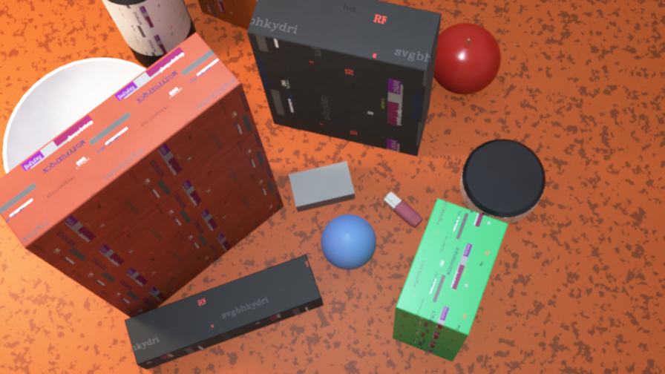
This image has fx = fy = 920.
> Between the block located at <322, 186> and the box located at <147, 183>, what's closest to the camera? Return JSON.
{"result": "box"}
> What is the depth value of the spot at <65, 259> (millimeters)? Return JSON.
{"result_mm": 702}
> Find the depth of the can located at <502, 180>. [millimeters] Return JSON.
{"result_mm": 936}
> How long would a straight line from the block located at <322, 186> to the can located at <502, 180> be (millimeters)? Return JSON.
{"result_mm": 186}
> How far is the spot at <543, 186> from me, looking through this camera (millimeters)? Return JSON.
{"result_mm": 934}
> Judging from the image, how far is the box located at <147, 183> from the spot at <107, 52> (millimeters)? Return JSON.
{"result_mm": 393}
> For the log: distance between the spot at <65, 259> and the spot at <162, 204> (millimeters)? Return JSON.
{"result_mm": 90}
